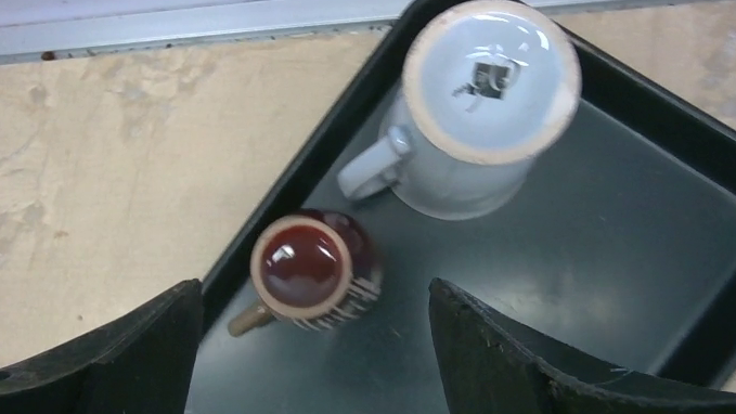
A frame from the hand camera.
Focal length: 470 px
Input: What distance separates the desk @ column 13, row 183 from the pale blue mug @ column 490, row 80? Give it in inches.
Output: They're about 11.9 inches apart.
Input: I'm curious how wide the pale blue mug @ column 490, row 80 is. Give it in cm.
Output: 5.9 centimetres wide.
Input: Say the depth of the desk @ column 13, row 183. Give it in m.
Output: About 0.312 metres from the camera.
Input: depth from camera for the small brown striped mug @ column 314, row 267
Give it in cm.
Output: It's about 19.2 centimetres away.
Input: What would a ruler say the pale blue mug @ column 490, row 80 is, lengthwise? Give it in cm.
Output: around 11.6 centimetres
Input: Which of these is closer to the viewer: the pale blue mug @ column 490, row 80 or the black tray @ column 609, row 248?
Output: the pale blue mug
